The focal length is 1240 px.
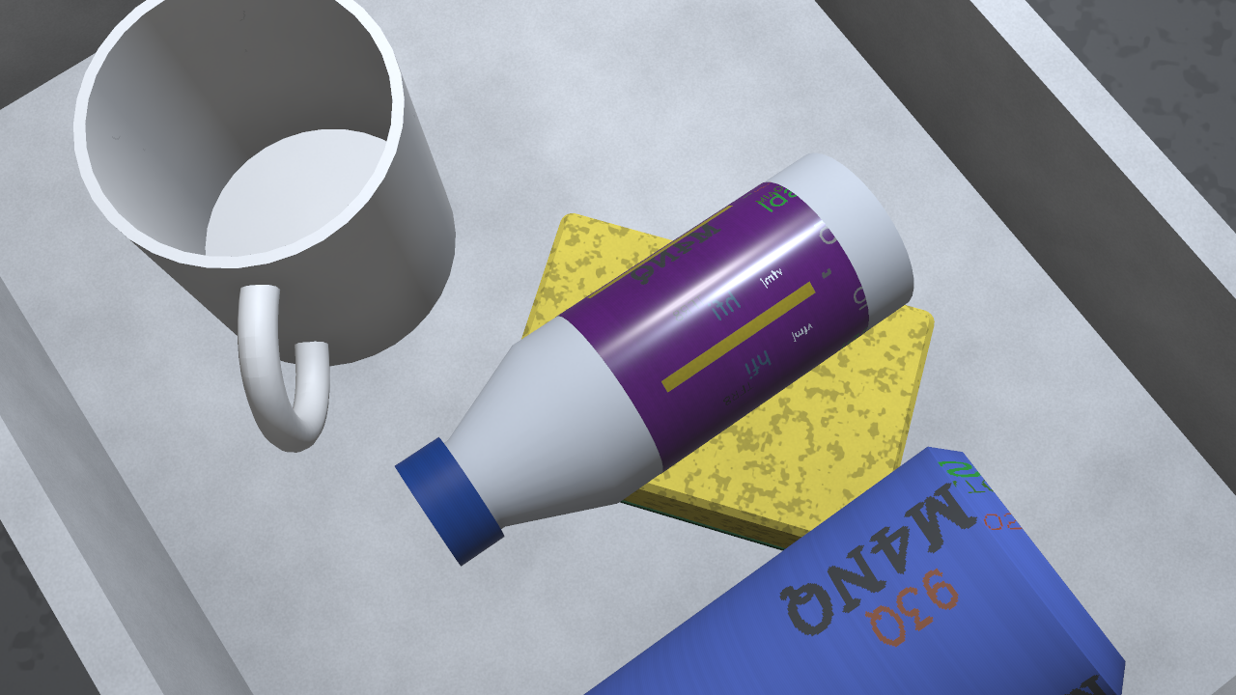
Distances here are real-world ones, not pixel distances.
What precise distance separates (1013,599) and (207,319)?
261 millimetres

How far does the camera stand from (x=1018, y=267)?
0.397 metres

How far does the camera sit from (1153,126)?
0.413 meters

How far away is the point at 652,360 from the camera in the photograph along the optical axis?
29.6cm

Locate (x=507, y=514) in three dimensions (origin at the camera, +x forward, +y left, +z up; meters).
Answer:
(0.301, 0.027, -0.041)

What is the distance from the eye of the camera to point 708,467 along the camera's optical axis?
340 mm

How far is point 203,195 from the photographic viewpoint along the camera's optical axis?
39.1 cm

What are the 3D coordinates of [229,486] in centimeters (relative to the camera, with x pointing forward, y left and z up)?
(38.1, 12.0, -4.3)

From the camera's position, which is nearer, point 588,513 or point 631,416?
point 631,416

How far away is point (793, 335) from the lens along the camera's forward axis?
306 mm

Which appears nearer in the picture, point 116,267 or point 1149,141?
point 1149,141

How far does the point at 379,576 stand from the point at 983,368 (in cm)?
19.8

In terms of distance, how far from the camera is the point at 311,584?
373 mm

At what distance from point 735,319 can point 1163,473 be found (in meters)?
0.166

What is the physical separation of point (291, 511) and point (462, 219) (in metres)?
0.107

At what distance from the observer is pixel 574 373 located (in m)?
0.294

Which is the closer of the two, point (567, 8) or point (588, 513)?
point (588, 513)
